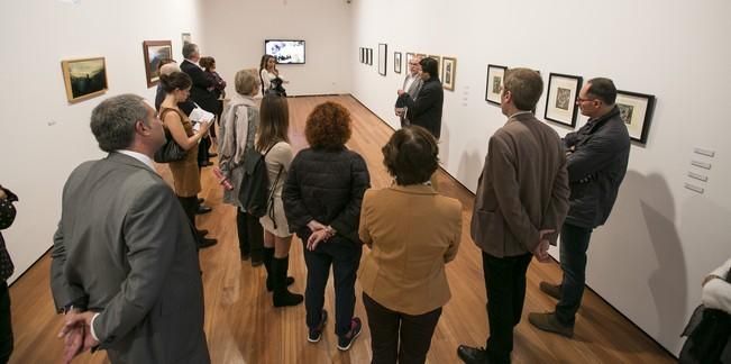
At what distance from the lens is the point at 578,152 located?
2434 millimetres

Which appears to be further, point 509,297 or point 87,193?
point 509,297

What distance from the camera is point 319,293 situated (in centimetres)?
242

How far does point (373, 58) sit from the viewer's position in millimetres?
10641

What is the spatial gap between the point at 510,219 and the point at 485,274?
463 millimetres

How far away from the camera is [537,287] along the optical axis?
128 inches

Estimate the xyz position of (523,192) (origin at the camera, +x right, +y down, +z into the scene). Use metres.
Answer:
(0.80, 0.05, 2.00)

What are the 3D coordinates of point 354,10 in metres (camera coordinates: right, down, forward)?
(-0.36, -5.53, 12.77)

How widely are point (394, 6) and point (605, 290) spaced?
703cm

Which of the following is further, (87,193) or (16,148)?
(16,148)

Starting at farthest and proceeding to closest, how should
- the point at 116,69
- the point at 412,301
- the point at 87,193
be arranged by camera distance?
the point at 116,69
the point at 412,301
the point at 87,193

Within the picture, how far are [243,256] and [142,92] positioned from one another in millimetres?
3995

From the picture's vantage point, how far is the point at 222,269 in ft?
11.3

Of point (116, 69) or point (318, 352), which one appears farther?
point (116, 69)

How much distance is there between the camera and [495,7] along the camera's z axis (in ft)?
14.4

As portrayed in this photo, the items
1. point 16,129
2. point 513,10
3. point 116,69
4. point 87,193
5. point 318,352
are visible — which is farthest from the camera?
point 116,69

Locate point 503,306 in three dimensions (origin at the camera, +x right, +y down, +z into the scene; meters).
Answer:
(0.76, 0.68, 2.18)

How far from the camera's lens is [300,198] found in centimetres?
217

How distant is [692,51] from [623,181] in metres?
0.92

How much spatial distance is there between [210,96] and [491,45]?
3.98 m

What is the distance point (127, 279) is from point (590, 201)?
2485 mm

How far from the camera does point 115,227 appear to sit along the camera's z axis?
1.23 metres

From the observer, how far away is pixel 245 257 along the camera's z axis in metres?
3.58
